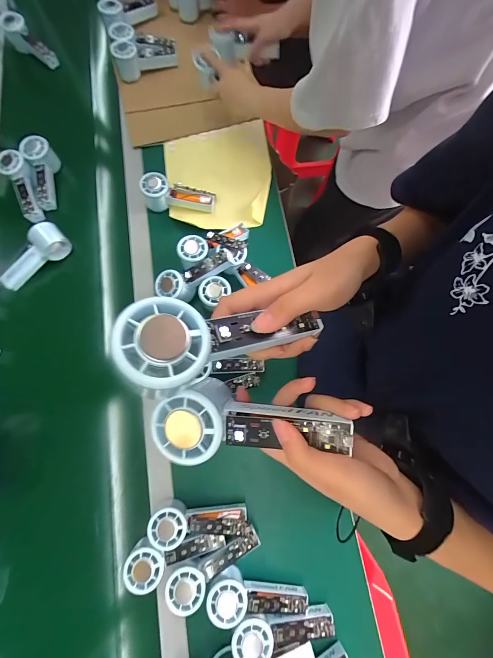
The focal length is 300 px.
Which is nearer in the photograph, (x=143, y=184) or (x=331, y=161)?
(x=143, y=184)

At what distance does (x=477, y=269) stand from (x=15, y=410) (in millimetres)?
832

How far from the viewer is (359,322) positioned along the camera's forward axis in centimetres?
29.9

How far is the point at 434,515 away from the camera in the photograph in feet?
0.737

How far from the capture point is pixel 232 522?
0.474m

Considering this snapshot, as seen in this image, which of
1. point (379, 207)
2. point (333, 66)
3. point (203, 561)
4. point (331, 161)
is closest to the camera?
point (333, 66)

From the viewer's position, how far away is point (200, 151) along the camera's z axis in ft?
2.321

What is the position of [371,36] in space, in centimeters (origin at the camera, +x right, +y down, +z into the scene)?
(15.3, -35.8, 36.6)

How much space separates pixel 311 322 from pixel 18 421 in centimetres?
72.7

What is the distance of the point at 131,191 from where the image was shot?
672 mm

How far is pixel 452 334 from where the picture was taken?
0.226m

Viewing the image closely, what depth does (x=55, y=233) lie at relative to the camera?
0.602 meters

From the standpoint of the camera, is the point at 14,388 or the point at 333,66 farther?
the point at 14,388

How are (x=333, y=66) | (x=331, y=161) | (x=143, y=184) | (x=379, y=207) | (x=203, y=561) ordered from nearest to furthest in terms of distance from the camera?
(x=333, y=66)
(x=203, y=561)
(x=143, y=184)
(x=379, y=207)
(x=331, y=161)

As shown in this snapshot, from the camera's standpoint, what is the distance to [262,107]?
55.5 cm

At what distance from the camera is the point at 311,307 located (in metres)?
0.218

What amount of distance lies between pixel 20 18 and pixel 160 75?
347 mm

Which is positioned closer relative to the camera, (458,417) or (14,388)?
(458,417)

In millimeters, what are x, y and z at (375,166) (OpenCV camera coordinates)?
(265, -333, 611)

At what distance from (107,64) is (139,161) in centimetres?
23.3

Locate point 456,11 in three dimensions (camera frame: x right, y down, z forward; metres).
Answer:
(0.277, -0.418, 0.393)

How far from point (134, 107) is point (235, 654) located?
1.051 meters

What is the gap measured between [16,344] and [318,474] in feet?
2.317
